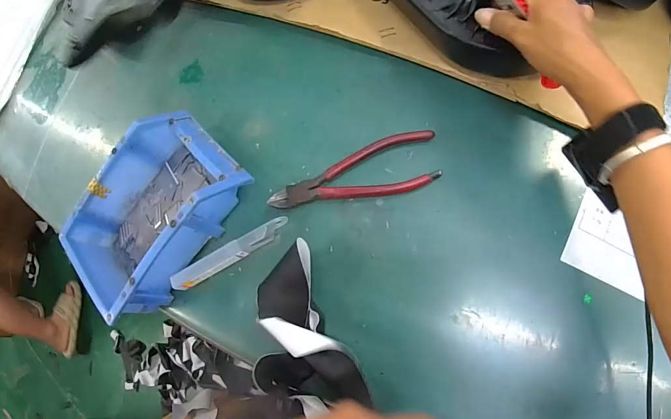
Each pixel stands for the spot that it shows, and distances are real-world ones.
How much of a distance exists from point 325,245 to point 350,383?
0.121 metres

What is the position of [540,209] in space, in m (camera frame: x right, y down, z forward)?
(0.181, -0.002, 0.325)

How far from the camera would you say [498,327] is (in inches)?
12.24

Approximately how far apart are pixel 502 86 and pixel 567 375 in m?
0.276

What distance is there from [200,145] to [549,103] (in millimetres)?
329

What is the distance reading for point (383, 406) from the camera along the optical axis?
31.7 centimetres

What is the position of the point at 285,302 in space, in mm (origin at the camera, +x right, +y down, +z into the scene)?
(-45, 77, 334)

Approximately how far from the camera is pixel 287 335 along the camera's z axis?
0.321 meters

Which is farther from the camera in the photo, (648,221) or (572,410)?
(572,410)

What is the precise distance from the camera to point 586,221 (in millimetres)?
312

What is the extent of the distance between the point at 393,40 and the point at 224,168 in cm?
20.4

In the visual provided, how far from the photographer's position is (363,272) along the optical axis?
13.56 inches

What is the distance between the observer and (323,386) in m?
0.324

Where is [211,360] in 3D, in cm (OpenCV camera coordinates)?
(-31.6, 35.0, 89.3)

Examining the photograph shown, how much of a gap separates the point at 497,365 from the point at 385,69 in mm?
296

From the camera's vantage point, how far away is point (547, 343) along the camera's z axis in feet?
0.987

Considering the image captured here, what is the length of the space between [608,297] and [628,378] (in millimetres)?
86

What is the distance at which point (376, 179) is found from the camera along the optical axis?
35.7 cm

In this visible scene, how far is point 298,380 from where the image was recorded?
318 mm
